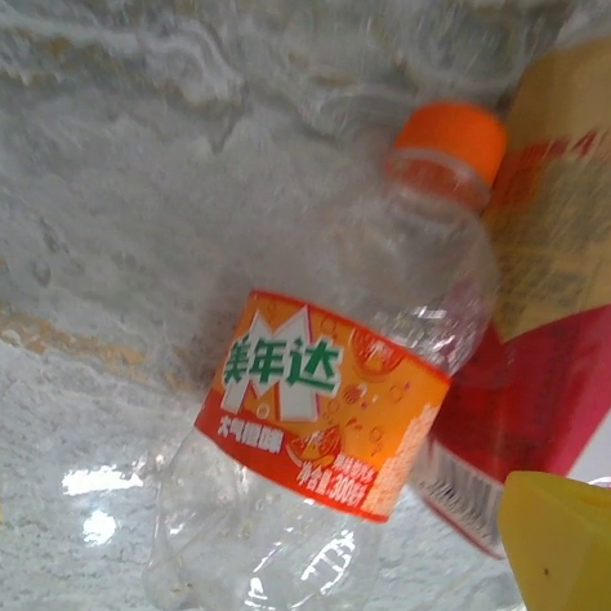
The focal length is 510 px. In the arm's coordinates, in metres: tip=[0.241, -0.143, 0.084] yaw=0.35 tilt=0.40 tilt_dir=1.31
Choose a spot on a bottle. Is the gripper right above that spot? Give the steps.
Bottle: at (280, 489)
Spot straight below the gripper: (214, 435)
Error right in the image ~ 0.014 m
Error up in the image ~ -0.011 m
Image right, in the arm's axes = (cos(yaw), sin(yaw)) = (cos(0.35), sin(0.35)) = (0.939, 0.343)
Image up, in the arm's axes = (-sin(yaw), cos(yaw)) = (-0.343, 0.939)
Move = error right * image right + error up * image up = 0.014 * (0.939, 0.343) + (-0.011) * (-0.343, 0.939) = (0.017, -0.006) m
Target = tip + move = (0.241, -0.143) + (0.017, -0.006) = (0.258, -0.149) m
Length of the move = sqrt(0.017**2 + (-0.006)**2) = 0.018 m
Lined up (within 0.02 m)? 0.018 < 0.02, so yes
